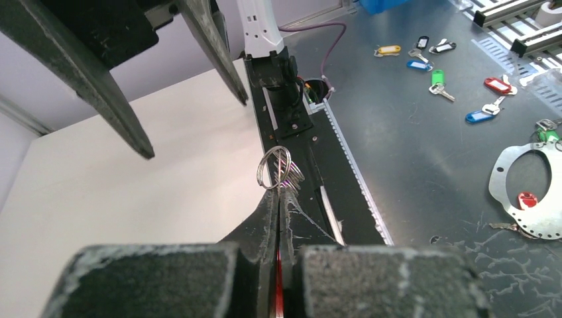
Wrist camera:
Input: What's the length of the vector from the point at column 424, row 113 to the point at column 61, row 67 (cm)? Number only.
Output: 55.6
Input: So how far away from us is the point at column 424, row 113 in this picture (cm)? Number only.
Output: 53.8
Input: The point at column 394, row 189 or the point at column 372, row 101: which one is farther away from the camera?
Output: point at column 372, row 101
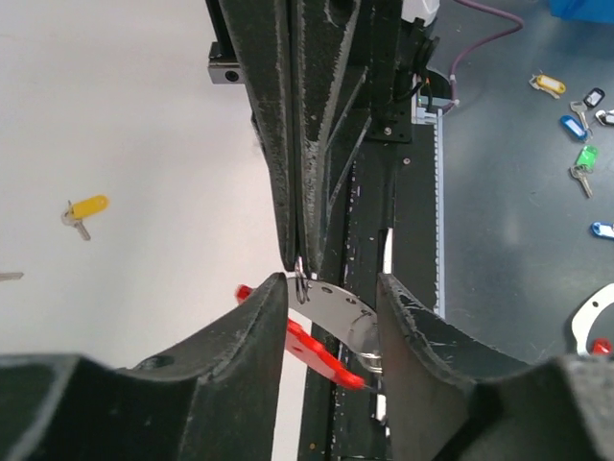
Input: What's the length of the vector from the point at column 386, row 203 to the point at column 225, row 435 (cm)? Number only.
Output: 51.2
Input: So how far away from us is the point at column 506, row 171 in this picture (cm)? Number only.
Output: 57.9
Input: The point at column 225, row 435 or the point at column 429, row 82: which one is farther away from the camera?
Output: point at column 429, row 82
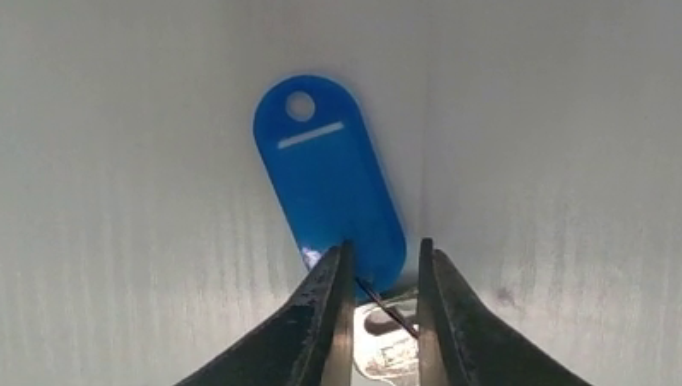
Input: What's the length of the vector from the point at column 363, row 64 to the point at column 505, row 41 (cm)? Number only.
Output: 2.8
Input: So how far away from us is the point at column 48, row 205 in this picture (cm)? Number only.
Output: 16.1
